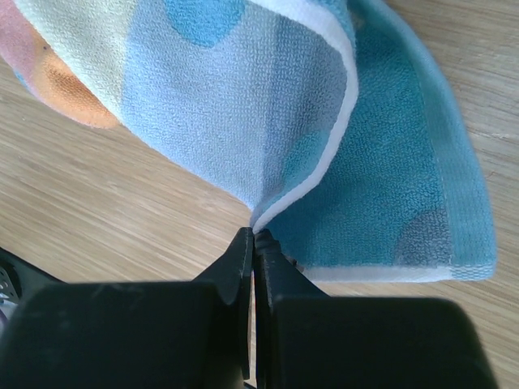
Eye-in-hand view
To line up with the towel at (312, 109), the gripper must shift right.
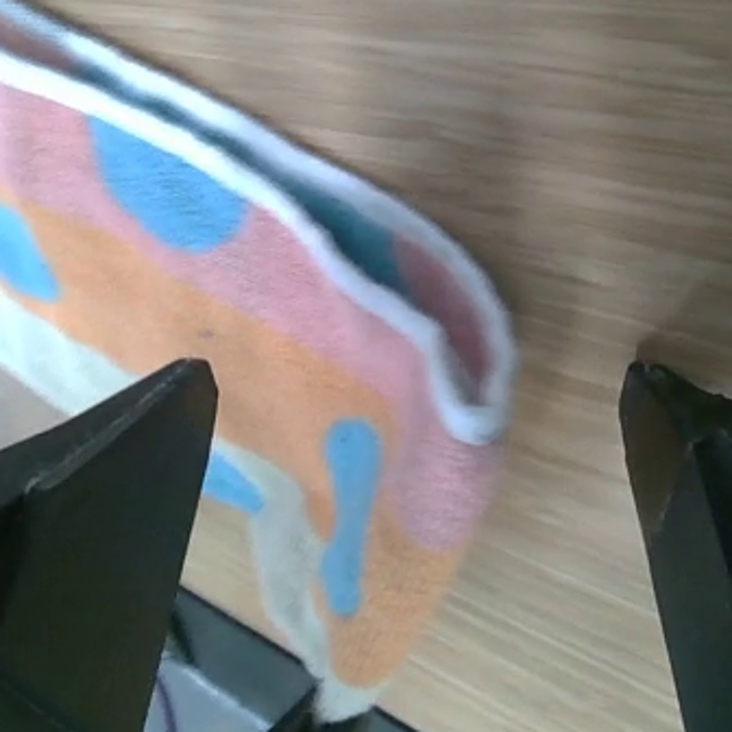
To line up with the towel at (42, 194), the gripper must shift left.
